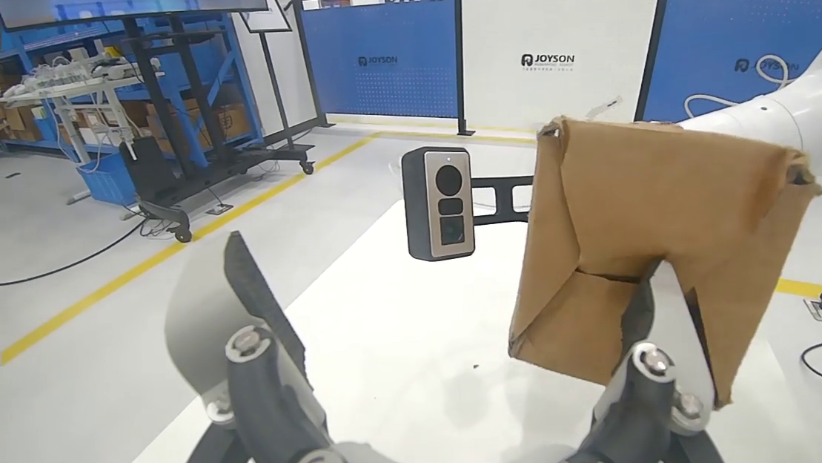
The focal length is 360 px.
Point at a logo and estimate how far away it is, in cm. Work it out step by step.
Position in the image: (535, 63)
Edges: (520, 62), (574, 62)
Size in pixels = 574 - 520 = 54 px
Real size ≈ 39.3 cm
Distance = focal length × real size / size in pixels = 360 × 39.3 / 54 = 262.0 cm
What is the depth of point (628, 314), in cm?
10.7
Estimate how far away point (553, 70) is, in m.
2.644
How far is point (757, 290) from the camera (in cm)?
11.3
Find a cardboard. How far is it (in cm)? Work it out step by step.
Position in the image: (620, 196)
Edges: (528, 234), (776, 281)
Size in pixels = √((776 - 528)² + (281 - 234)²) = 252 px
Real size ≈ 8.2 cm
Distance = focal length × real size / size in pixels = 360 × 8.2 / 252 = 11.7 cm
